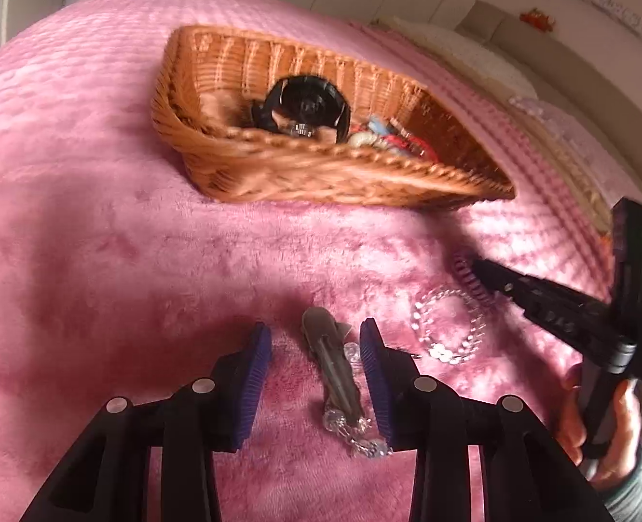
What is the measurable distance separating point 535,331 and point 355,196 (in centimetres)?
20.8

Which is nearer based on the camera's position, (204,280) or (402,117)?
(204,280)

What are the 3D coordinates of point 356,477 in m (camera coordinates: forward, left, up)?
(0.101, -0.015, -0.092)

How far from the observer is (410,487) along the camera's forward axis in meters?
0.104

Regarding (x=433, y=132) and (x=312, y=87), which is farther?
(x=433, y=132)

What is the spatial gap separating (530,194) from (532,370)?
468 millimetres

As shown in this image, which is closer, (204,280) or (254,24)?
(204,280)

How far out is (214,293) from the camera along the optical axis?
0.420ft

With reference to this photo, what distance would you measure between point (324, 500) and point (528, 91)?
1.454 metres

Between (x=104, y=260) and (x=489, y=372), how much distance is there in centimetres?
23.3

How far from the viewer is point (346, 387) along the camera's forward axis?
0.123 m

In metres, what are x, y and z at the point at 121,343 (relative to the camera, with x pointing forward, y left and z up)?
(0.096, 0.079, -0.033)

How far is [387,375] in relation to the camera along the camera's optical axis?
0.084 m

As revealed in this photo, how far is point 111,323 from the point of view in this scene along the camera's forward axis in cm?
9.8

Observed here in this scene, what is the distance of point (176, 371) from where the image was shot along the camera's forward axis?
0.331ft

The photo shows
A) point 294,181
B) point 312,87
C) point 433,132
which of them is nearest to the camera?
point 294,181

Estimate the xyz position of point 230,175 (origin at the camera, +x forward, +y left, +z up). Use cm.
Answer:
(13.0, 4.2, 4.0)

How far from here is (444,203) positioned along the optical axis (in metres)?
0.232

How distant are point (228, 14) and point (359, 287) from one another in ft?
2.193

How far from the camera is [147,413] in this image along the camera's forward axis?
6.6 centimetres

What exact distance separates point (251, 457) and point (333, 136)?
20.0 centimetres

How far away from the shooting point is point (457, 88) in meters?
0.797

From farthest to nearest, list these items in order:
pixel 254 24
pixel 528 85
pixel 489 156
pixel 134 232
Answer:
pixel 528 85 → pixel 254 24 → pixel 489 156 → pixel 134 232
